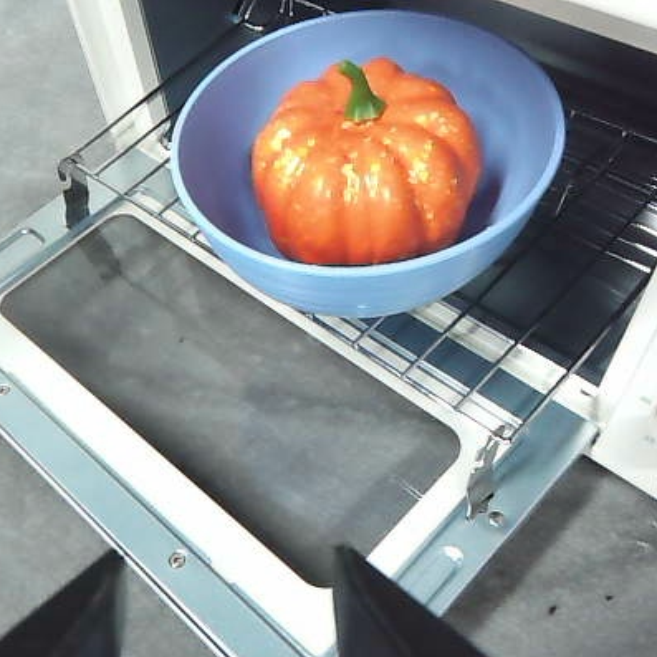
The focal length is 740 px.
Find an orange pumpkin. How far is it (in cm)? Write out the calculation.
Location: (368, 151)
Edges: (252, 175), (478, 147)
Apparent span = sqrt((478 - 252)^2 + (175 - 147)^2) = 228 px
Real span: about 7.9 cm
Depth = focal length * real span / apparent span = 740 * 7.9 / 228 = 25.6 cm
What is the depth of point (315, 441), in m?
0.35
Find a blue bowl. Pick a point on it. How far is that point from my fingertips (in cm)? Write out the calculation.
Where the fingertips would meet: at (230, 572), depth: about 12.3 cm
Blue bowl: at (512, 101), depth: about 27.0 cm
Forward = object depth - fingertip depth = 27.0 - 12.3 = 14.7 cm
Right of the fingertips: about 10.2 cm
Down from the fingertips: about -13.5 cm
Total distance = sqrt(forward^2 + right^2 + down^2) = sqrt(14.7^2 + 10.2^2 + (-13.5)^2) = 22.4 cm
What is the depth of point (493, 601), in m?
0.30
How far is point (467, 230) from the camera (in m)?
0.28
